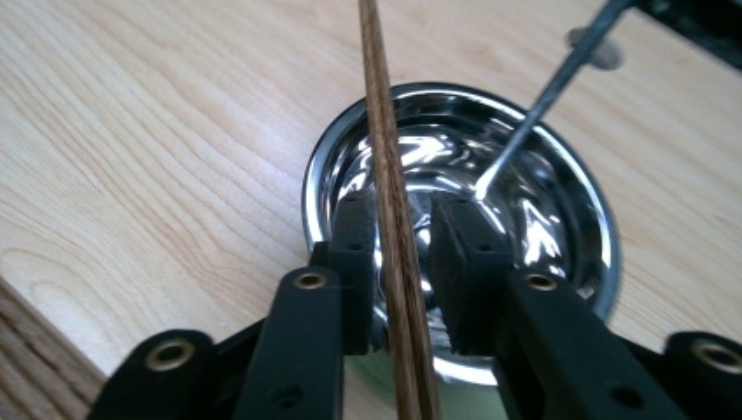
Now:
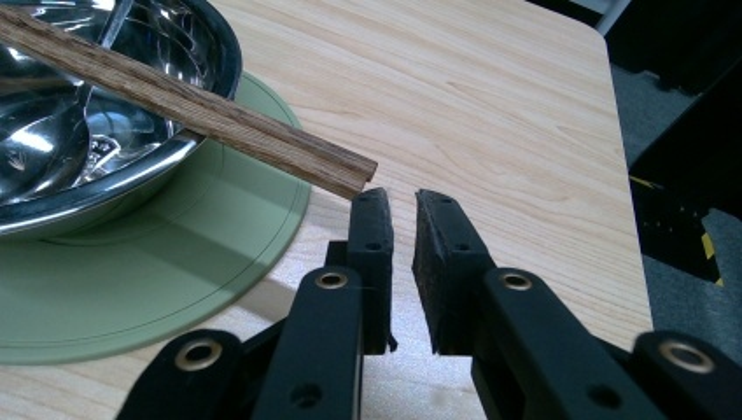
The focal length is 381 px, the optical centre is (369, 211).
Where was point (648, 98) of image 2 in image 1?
out of view
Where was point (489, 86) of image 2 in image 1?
out of view
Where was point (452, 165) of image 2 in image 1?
[714, 314]
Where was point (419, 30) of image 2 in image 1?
[688, 144]
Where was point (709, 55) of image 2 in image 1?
out of view
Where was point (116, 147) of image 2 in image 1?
hidden
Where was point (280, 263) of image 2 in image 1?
hidden
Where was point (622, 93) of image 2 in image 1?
out of view
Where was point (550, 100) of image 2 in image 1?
out of view
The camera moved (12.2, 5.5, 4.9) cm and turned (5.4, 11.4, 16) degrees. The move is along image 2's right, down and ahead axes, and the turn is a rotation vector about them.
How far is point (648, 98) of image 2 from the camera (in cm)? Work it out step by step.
Match in image 1: out of view, so can't triangulate
Estimated depth ≈ 173.3 cm
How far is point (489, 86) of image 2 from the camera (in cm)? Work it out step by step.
Match in image 1: out of view, so can't triangulate
Estimated depth ≈ 25.3 cm
